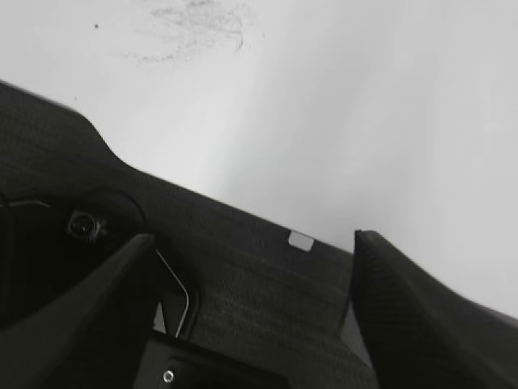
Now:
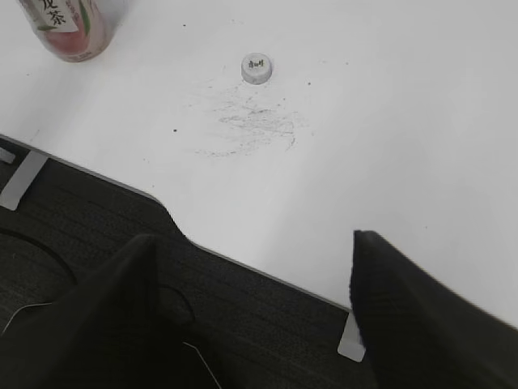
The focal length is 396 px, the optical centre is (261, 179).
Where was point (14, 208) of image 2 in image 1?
out of view
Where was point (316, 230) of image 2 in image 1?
[265, 149]
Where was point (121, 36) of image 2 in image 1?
out of view
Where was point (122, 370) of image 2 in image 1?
on the gripper
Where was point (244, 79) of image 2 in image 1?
out of view
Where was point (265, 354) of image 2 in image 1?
[220, 247]
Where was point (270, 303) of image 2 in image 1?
hidden
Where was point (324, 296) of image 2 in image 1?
[272, 218]
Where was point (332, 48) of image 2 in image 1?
out of view
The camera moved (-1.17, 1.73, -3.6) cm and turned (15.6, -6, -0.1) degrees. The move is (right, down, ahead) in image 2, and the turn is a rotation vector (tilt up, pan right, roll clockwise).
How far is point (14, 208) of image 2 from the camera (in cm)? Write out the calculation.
Match in image 1: out of view, so can't triangulate
Depth by eye ≈ 118.5 cm
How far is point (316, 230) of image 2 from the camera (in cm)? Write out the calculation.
Match in image 1: (265, 149)
Lens distortion: small
With the camera's turn undone = (265, 149) rotated by (-15.6, 6, 0.1) degrees = (307, 258)
Disparity in y = 258 - 230 = 28 px
Pixels from centre = 258 - 179 = 79 px
Depth = (focal length * move down - pixels from centre * move ahead) / disparity = (396 * 1.73 - 79 * (-3.6)) / 28 = (685.08 - (-284.4)) / 28 = 969.48 / 28 = 34.6 cm
